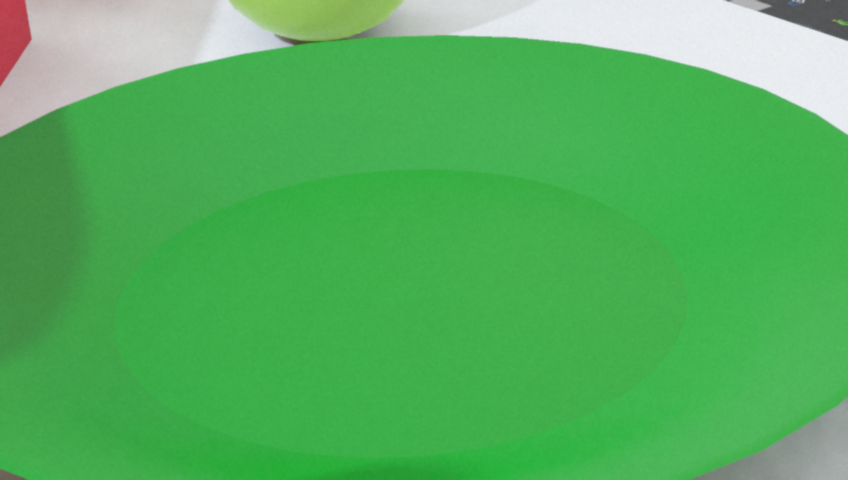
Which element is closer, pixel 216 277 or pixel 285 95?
pixel 216 277

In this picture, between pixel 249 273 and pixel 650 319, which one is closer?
pixel 650 319

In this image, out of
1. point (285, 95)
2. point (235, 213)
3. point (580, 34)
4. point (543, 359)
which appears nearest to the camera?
point (543, 359)

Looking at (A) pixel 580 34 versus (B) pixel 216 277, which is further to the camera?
(A) pixel 580 34

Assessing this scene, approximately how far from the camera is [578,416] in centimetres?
29.9

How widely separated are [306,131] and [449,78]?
4.5 centimetres

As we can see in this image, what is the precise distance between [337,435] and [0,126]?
20.7cm

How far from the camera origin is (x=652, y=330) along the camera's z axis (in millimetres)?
327

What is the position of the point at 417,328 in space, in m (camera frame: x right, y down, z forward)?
(-0.001, 0.020, 0.332)

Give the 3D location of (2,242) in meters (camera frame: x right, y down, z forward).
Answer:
(-0.099, 0.001, 0.352)

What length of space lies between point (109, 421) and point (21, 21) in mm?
255

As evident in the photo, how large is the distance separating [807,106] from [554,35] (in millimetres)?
98

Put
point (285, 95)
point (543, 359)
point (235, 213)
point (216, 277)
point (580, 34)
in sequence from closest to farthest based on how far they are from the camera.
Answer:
point (543, 359), point (216, 277), point (235, 213), point (285, 95), point (580, 34)

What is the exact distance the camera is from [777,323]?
12.29 inches

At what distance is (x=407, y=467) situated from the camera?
0.282 meters

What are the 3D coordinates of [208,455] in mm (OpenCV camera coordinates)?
(-41, 41, 286)

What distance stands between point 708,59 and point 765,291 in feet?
0.550

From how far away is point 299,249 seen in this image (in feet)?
1.205

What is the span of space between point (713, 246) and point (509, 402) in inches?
3.04

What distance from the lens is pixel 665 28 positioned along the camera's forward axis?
0.507 meters

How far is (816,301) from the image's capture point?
313mm

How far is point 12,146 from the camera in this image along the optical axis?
382mm

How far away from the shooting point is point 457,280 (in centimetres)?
35.0
